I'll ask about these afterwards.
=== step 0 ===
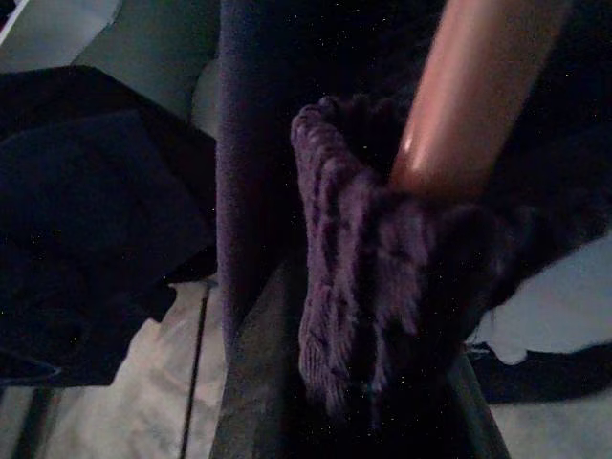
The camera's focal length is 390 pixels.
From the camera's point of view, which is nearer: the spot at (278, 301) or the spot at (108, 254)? The spot at (278, 301)
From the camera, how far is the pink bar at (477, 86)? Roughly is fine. 5cm
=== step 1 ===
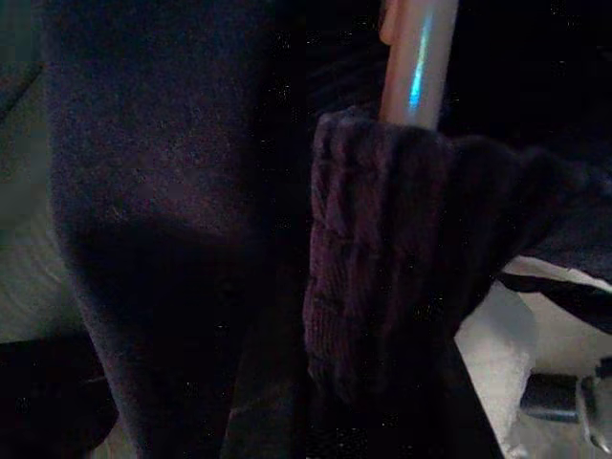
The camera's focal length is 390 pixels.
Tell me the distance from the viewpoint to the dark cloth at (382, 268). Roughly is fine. 5cm
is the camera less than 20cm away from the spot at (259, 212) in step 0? Yes
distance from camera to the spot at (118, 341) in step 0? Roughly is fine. 46cm
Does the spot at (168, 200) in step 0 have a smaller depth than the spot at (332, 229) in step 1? No
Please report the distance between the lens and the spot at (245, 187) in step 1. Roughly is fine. 7cm
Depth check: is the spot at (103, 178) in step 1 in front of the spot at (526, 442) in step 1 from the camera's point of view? Yes
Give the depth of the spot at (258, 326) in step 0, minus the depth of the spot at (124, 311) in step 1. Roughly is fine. -2cm
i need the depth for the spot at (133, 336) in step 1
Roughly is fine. 9cm
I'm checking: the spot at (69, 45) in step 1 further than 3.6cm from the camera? Yes
